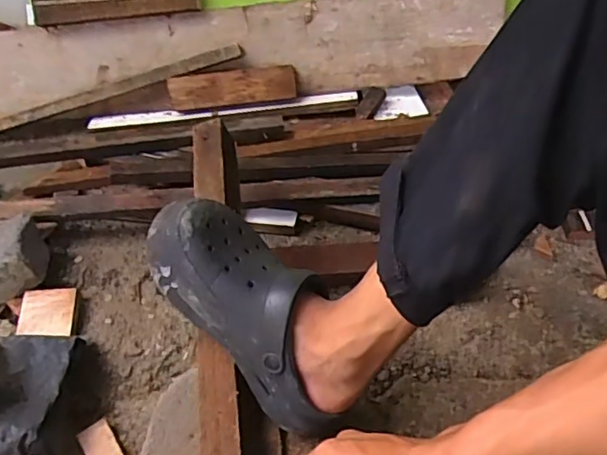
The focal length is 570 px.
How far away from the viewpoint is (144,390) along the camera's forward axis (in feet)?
2.540

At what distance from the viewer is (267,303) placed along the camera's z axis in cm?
54.1

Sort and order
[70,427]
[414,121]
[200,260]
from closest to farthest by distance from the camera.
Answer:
[200,260], [70,427], [414,121]

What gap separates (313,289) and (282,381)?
0.092m

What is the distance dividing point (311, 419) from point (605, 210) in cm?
33.0

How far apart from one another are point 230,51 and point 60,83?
0.328 m

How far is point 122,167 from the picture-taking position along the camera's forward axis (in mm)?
861

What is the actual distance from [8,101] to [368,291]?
0.866 meters

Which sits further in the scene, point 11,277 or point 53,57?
point 53,57

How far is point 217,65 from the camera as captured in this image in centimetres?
101.1

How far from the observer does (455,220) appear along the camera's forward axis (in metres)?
0.455

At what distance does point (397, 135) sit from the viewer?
946 millimetres

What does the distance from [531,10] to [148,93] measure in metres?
0.752

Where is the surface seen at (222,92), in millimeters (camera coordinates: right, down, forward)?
(-146, -243, 1023)

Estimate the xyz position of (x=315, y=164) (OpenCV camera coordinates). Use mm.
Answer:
(20, -103, 921)

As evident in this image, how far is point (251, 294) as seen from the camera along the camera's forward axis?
0.541 m

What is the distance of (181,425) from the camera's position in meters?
0.651

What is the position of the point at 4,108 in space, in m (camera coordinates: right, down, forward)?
(-0.558, -0.222, 1.070)

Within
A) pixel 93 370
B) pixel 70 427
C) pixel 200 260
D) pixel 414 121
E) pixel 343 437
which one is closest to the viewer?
pixel 343 437

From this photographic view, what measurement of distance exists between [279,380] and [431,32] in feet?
2.394

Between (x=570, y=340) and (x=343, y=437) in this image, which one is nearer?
(x=343, y=437)

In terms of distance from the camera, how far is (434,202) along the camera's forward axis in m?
0.469

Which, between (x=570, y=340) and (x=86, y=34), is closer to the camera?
(x=570, y=340)
